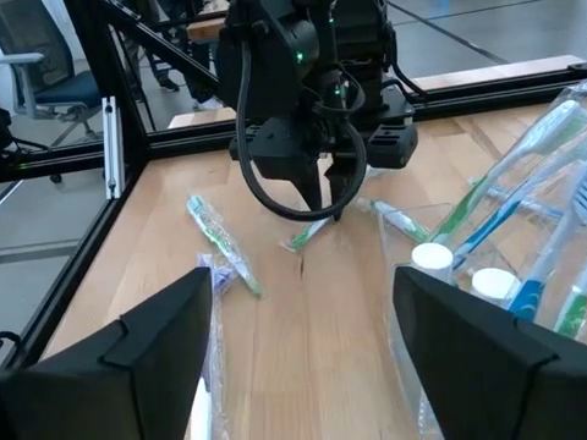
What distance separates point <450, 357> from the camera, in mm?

The depth is 82mm.

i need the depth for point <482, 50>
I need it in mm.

Roughly 3371mm from the viewpoint.

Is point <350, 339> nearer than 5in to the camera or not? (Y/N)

N.

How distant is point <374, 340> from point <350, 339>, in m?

I'd say 0.02m.

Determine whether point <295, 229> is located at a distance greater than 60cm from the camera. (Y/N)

N.

